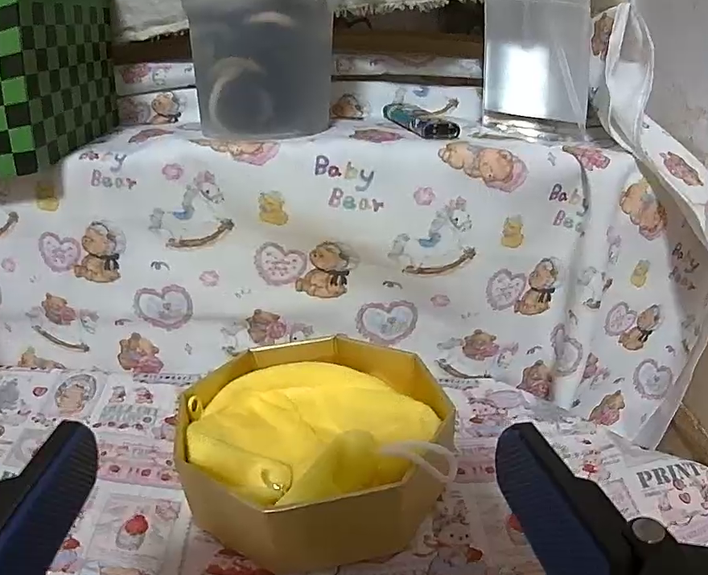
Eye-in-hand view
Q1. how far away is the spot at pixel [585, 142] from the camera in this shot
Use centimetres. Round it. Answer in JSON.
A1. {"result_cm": 27}

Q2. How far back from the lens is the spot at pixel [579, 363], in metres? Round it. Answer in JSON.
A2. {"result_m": 0.28}

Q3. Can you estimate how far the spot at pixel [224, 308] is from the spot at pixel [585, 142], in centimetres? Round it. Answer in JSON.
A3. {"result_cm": 24}

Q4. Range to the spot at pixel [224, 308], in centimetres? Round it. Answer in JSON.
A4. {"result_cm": 28}

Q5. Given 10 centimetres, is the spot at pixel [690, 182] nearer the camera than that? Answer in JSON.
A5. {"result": false}

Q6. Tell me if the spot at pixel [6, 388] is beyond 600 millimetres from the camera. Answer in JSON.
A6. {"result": false}

